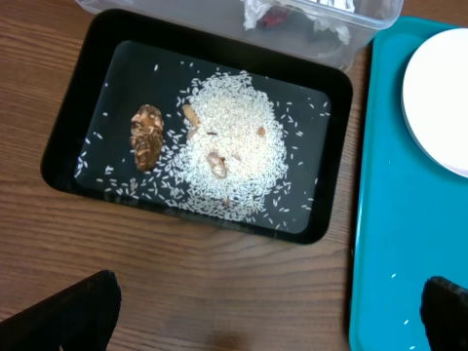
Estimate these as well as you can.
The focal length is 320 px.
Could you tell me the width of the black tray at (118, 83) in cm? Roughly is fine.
19
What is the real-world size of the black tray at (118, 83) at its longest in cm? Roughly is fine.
27
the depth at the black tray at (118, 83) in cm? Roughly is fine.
34
